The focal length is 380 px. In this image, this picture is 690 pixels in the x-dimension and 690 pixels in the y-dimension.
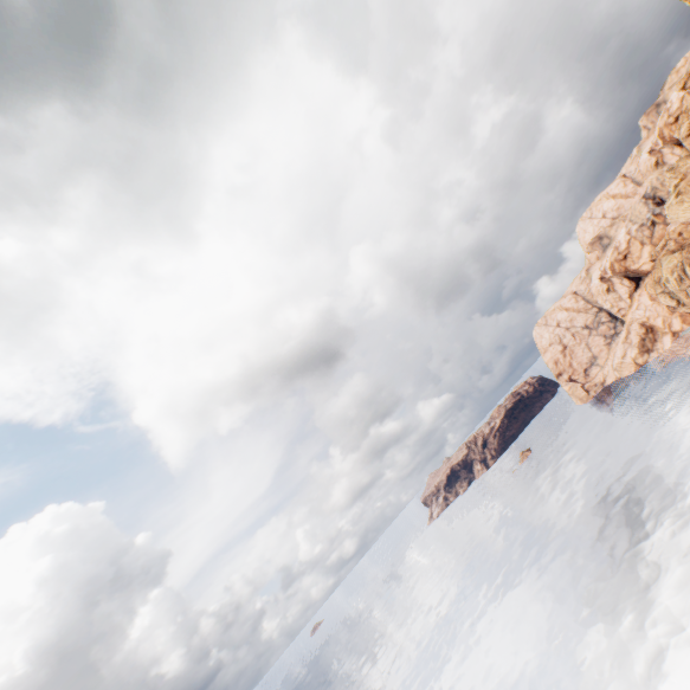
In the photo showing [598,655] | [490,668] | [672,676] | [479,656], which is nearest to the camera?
[672,676]

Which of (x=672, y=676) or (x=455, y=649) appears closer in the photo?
(x=672, y=676)

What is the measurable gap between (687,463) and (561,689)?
34.9 m

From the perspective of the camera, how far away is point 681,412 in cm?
6504

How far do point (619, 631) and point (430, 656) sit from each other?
2038 inches

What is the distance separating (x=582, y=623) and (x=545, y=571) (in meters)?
18.4

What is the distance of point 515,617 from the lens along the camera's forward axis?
61.1 m

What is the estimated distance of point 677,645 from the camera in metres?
34.0

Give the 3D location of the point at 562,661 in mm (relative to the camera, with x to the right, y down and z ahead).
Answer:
(26676, 38612, 44776)

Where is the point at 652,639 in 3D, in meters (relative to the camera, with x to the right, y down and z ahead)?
(30.87, 29.53, 36.62)

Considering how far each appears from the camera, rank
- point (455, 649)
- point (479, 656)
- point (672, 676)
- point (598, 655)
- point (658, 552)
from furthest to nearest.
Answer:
point (455, 649) > point (479, 656) > point (658, 552) > point (598, 655) > point (672, 676)

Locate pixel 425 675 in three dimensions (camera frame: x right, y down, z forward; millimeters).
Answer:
(16147, 65571, 73157)

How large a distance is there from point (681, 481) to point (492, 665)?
38.9 metres

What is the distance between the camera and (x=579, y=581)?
53.7m

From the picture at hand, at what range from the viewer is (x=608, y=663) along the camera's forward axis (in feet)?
128

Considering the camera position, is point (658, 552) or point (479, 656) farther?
point (479, 656)

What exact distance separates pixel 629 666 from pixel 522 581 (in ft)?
111

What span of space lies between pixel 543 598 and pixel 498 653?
36.2ft

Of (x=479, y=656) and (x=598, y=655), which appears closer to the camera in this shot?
(x=598, y=655)

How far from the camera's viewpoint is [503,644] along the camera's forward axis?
191 ft

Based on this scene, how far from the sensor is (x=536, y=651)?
5008 cm

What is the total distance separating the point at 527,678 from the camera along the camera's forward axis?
4773cm

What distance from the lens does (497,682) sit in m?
52.3
